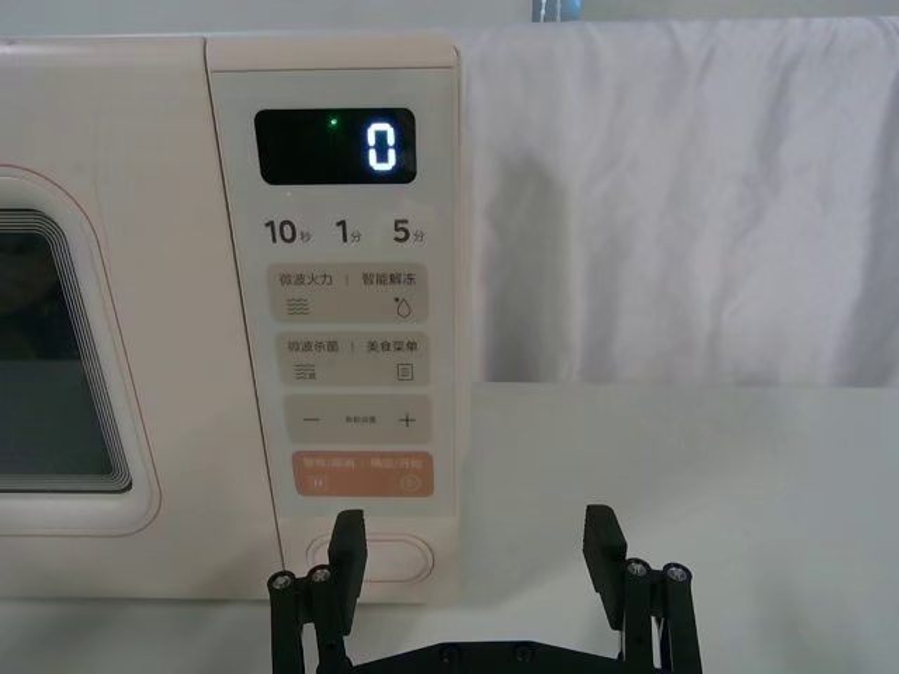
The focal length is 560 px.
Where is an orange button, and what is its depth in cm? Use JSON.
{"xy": [363, 475], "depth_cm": 23.2}
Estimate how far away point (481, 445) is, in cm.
40.9
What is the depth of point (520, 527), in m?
0.329
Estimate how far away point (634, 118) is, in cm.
49.3
